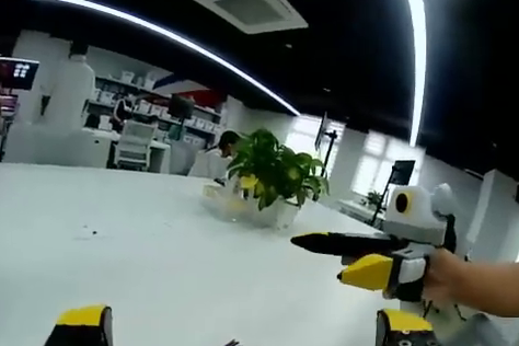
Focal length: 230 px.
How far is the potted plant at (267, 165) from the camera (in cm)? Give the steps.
True size ≈ 32.2 cm
Opposite edges: (243, 136), (301, 206)
Size in the image = √((301 - 243)² + (206 - 136)²) = 91 px
Depth = focal length · true size / size in the image = 230 · 32.2 / 91 = 81.4 cm
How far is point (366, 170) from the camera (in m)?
4.967
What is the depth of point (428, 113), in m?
2.931
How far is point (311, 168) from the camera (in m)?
0.754
